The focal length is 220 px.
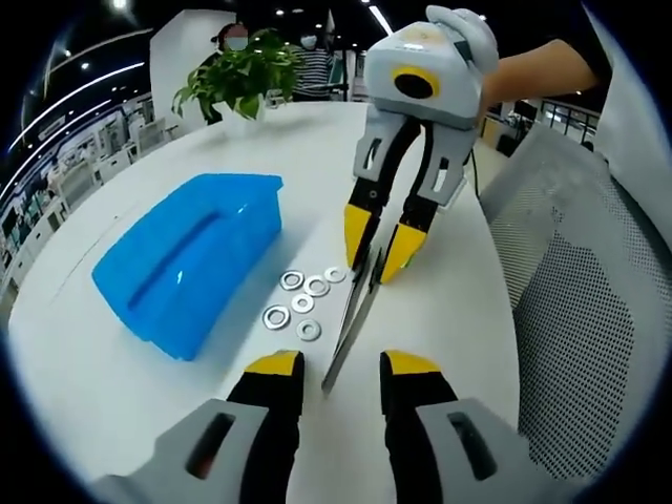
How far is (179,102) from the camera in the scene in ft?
1.237

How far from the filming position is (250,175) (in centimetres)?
19.1

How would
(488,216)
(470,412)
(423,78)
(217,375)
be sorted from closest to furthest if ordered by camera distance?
(470,412), (423,78), (217,375), (488,216)

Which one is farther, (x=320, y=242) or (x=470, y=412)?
(x=320, y=242)

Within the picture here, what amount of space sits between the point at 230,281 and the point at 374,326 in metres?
0.108

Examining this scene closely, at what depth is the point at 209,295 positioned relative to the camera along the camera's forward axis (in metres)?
0.127

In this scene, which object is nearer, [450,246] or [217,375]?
[217,375]

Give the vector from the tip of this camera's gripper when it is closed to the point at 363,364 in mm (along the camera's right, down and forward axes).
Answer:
(10, 8, 4)

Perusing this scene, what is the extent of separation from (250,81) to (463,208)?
573 millimetres

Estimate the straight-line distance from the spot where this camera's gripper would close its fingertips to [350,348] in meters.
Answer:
0.012

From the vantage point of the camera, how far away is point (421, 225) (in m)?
0.140

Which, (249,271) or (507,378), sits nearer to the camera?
(507,378)

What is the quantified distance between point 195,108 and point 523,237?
3.159m

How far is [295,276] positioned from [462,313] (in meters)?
0.131

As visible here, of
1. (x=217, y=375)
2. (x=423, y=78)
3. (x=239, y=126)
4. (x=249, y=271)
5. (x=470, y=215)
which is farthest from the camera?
(x=239, y=126)

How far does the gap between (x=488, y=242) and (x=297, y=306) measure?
0.679 ft

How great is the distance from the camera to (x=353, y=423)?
93mm

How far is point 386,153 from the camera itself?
0.148 meters

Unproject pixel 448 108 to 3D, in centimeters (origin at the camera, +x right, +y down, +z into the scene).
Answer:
(6.5, -8.6, 10.0)

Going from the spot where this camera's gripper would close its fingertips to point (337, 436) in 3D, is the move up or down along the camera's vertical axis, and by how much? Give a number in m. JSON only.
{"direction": "down", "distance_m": 0.038}

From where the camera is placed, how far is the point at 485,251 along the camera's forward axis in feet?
0.634

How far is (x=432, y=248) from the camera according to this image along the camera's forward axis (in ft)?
0.641

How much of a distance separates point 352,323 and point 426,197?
0.097 m

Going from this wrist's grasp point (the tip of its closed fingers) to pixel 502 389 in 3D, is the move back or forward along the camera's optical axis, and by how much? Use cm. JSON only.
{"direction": "back", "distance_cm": 2.0}

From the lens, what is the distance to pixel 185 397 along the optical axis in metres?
0.092

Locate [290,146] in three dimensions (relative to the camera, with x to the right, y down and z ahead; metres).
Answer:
(-0.108, -0.231, 0.433)

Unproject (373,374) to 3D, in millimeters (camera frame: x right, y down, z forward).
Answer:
(19, 71, 115)
